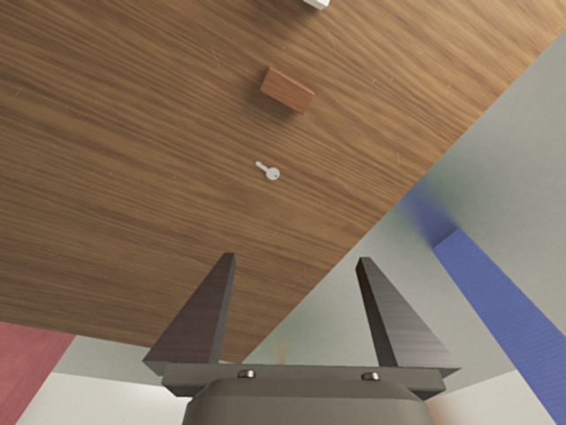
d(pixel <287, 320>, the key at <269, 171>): 2.248 meters
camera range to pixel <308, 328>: 2.395 meters
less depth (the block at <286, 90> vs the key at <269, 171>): the block
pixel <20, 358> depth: 1.205 meters
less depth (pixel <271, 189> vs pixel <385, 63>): pixel <385, 63>
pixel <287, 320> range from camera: 2.303 meters
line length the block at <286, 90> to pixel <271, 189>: 0.164 meters
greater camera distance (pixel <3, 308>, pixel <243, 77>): pixel <3, 308>
